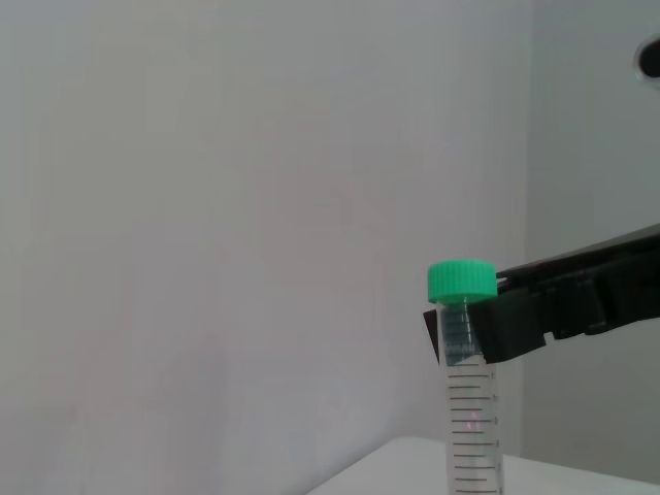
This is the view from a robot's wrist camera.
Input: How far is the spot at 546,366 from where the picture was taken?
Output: 0.779 metres
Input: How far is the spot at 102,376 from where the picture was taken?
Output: 0.363 metres
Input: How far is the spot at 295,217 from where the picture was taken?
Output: 0.482 metres
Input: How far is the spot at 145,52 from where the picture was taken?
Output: 0.376 metres
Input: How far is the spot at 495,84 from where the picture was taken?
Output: 0.720 metres
